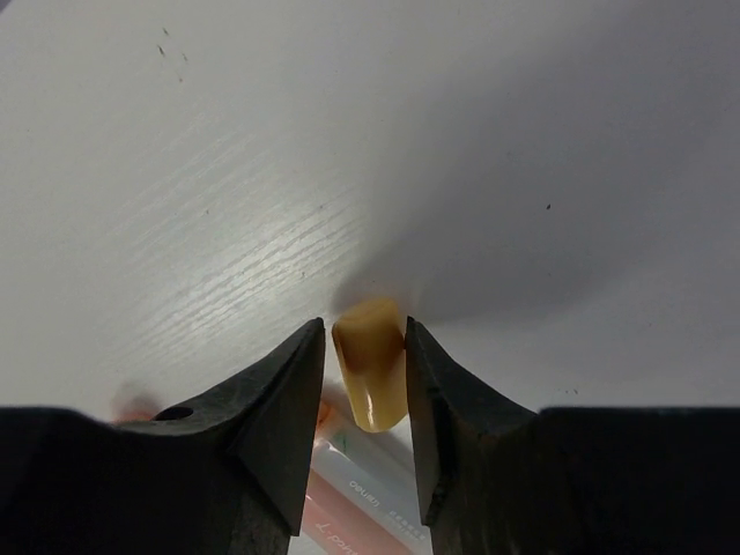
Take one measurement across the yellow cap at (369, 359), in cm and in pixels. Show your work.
True size: about 4.3 cm
Endpoints: (368, 301), (371, 432)
Size in pixels = sqrt((371 - 368)^2 + (432 - 301)^2) = 131 px
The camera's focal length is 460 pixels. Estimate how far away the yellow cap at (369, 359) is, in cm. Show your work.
Depth = focal length * true size / size in pixels = 460 * 4.3 / 131 = 15.1 cm
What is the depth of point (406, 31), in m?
0.129
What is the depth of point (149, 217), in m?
0.156
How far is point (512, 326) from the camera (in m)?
0.152
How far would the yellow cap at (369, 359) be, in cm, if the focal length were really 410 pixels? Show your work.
Depth = focal length * true size / size in pixels = 410 * 4.3 / 131 = 13.5 cm
